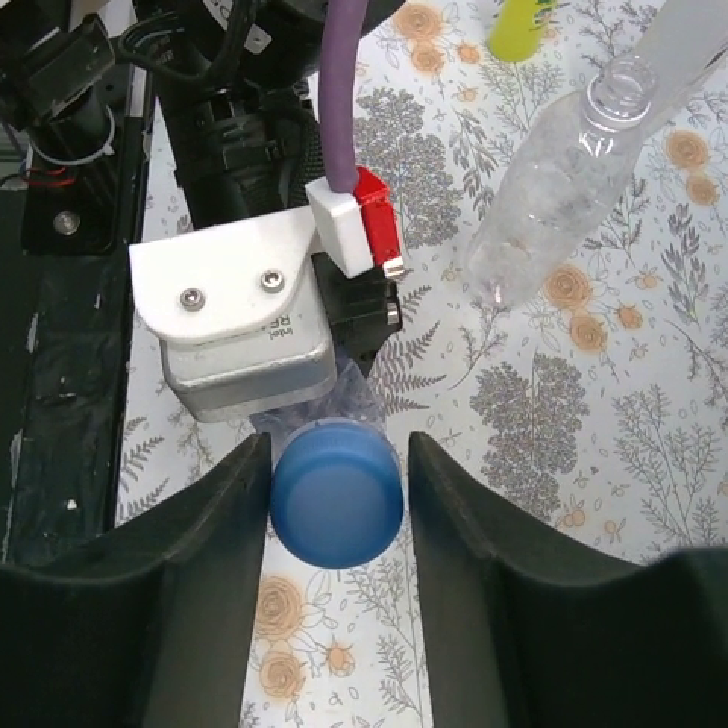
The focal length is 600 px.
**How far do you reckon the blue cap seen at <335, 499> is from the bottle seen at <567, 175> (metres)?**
0.259

